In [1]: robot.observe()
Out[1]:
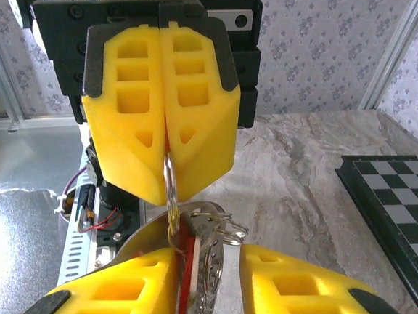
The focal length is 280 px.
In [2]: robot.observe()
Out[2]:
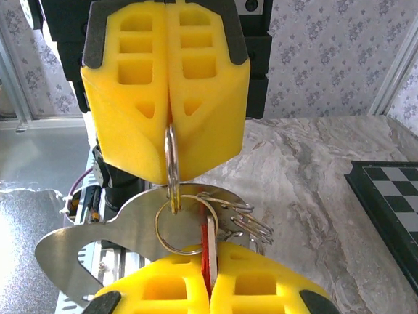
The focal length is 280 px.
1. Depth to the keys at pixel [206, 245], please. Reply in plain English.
The estimated depth of the keys at pixel [206, 245] from the camera is 8.1 cm.
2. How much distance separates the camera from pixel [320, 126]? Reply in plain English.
From where the picture was taken, pixel [320, 126] is about 78.1 cm away.
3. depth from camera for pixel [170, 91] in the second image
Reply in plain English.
The distance between the lens and pixel [170, 91] in the second image is 7.8 cm.
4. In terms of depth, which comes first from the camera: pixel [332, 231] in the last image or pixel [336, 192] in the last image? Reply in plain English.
Between pixel [332, 231] in the last image and pixel [336, 192] in the last image, the one that comes first in depth is pixel [332, 231] in the last image.
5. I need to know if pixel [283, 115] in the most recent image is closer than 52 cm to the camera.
no
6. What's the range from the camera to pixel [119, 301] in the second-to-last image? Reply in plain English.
Looking through the camera, pixel [119, 301] in the second-to-last image is about 6.1 cm away.
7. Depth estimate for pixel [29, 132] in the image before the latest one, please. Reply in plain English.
Judging by eye, pixel [29, 132] in the image before the latest one is 66.0 cm from the camera.
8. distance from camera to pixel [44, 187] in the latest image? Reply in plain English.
The depth at pixel [44, 187] in the latest image is 53.7 cm.
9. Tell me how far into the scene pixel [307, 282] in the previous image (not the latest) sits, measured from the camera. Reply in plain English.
Pixel [307, 282] in the previous image (not the latest) lies at roughly 7.2 cm from the camera.
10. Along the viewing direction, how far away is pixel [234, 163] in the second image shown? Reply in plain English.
The camera is separated from pixel [234, 163] in the second image shown by 63.4 cm.
